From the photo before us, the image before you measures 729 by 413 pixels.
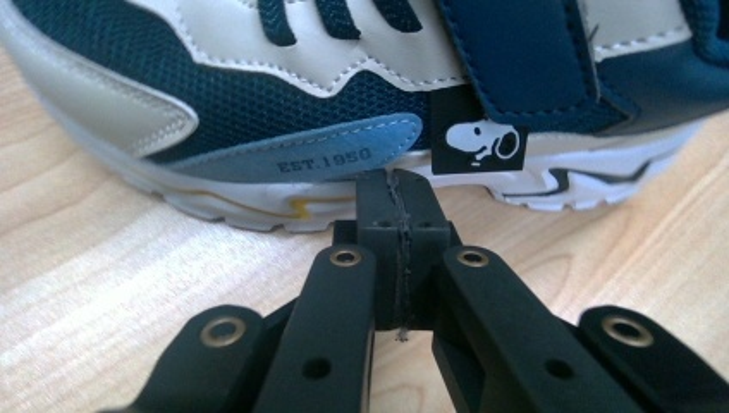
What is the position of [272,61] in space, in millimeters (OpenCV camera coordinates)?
(-22, -35, 89)

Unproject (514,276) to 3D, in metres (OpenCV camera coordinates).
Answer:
(0.029, 0.013, 0.071)

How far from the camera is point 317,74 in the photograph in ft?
0.299

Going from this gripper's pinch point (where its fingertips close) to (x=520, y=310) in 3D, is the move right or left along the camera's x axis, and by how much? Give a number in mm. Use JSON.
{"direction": "right", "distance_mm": 21}

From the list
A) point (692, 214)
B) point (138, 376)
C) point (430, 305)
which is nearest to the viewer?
point (430, 305)

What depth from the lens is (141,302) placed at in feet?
0.368

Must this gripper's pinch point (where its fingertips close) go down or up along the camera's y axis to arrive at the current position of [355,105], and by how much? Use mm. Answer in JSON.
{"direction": "up", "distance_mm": 21}

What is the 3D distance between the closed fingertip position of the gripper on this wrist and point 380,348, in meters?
0.053

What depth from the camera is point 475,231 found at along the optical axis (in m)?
0.139

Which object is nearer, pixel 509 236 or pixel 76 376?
pixel 76 376

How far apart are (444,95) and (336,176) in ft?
0.116

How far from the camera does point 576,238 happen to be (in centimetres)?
14.7

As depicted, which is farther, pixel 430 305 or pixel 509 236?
pixel 509 236

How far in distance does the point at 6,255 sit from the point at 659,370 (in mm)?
158

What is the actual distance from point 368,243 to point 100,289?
0.087m

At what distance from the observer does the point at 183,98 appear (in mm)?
89

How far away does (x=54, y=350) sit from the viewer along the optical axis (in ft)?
0.344

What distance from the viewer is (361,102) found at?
96 mm

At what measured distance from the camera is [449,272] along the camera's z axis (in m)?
0.073

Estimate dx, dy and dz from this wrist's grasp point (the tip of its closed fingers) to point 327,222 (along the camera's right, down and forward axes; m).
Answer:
(-0.017, 0.010, 0.013)

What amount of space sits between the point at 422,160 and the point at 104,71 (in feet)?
0.262

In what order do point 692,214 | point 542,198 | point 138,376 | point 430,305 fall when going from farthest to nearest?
point 692,214 → point 542,198 → point 138,376 → point 430,305

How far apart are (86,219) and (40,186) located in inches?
0.71

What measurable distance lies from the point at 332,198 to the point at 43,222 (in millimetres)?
91

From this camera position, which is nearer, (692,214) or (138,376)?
(138,376)

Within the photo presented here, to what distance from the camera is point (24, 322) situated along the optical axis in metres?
0.105

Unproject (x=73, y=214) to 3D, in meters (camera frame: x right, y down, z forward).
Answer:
(-0.091, 0.002, 0.116)
